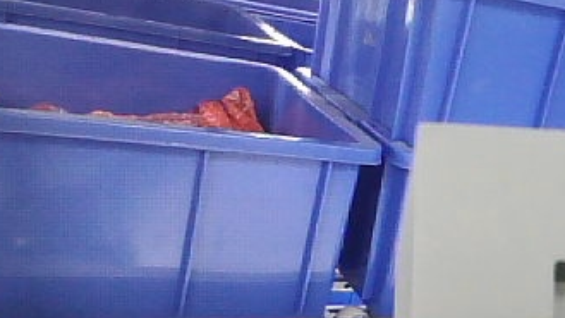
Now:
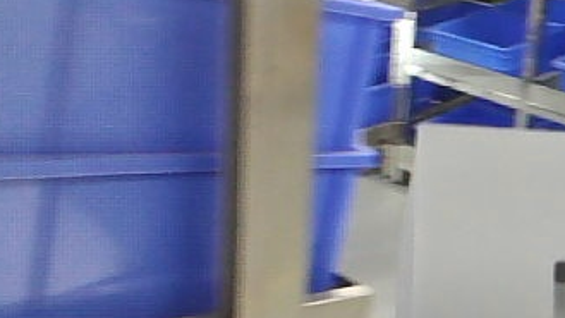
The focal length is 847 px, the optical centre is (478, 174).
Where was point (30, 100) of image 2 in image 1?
[518, 112]
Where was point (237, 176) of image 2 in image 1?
out of view
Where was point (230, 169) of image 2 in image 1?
out of view
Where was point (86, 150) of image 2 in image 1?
hidden
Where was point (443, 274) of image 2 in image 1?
moved
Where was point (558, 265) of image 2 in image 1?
moved
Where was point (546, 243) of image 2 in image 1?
moved
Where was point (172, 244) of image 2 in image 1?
out of view
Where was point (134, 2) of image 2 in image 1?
out of view
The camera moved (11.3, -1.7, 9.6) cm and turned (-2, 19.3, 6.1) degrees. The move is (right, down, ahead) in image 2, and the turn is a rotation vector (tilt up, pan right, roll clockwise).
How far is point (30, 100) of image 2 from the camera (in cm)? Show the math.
Match in image 1: (518, 112)
Lens distortion: small
With the camera's turn undone = (518, 112) rotated by (2, -19.3, -6.1) degrees = (217, 90)
Parallax in x = 217 - 30 = 187 px
Pixels from centre = 217 - 478 = -261 px
Depth = (focal length * move right - pixels from centre * move ahead) / parallax = (847 * 11.3 - (-261) * 9.6) / 187 = (9571.1 - (-2505.6)) / 187 = 12076.7 / 187 = 64.6 cm
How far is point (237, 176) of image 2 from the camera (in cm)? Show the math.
Match in image 1: out of view, so can't triangulate
Depth ≈ 71.4 cm
